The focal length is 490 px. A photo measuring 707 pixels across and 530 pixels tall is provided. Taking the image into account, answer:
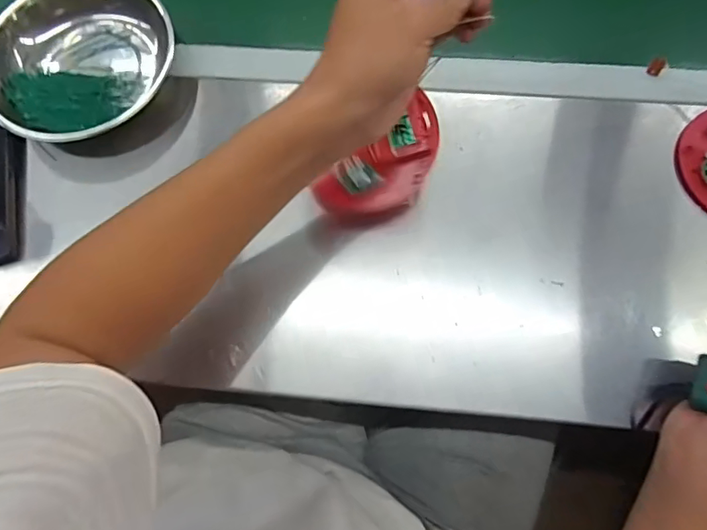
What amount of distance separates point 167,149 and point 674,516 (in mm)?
552

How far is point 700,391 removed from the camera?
1.222 ft

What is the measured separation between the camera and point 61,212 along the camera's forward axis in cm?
60.5

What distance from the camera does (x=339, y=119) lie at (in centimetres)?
26.7

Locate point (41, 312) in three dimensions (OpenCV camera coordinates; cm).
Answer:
(-17.9, 2.6, 28.5)

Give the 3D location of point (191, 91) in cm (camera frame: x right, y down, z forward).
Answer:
(-17.5, -18.9, 51.7)

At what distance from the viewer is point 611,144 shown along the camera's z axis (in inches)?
18.07

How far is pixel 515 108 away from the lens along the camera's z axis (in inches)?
18.58

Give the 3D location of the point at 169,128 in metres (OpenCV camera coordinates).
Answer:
(-0.200, -0.150, 0.521)

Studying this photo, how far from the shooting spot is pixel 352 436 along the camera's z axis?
0.586m

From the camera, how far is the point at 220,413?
1.793 feet

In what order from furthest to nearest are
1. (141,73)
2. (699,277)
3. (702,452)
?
(141,73) → (699,277) → (702,452)

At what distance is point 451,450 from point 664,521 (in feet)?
0.690

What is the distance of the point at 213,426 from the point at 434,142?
1.225 ft

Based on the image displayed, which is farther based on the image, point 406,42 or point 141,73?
point 141,73

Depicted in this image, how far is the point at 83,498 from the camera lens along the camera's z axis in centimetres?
19.7

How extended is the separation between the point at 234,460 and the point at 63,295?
236 millimetres

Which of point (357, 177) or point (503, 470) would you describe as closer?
point (357, 177)

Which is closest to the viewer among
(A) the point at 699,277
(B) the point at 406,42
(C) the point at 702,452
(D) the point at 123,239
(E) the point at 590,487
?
(B) the point at 406,42

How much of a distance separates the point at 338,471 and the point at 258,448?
78 millimetres

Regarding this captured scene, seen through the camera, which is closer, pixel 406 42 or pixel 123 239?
pixel 406 42

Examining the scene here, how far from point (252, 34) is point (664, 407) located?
822mm

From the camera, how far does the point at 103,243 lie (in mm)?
292
